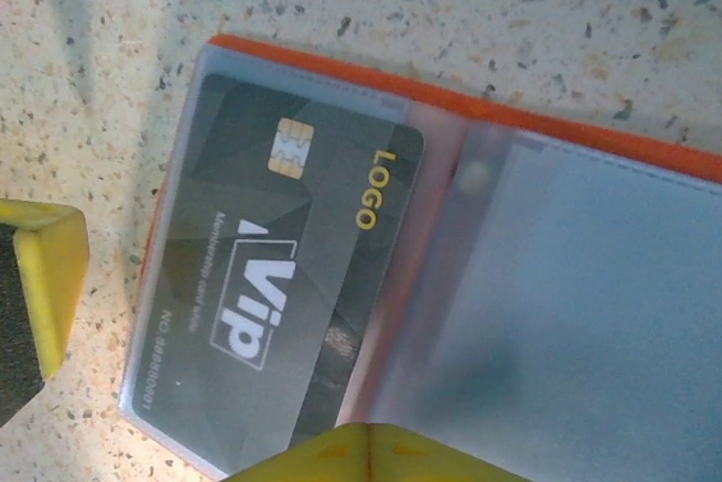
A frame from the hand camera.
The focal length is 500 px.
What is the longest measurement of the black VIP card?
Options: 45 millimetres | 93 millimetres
93 millimetres
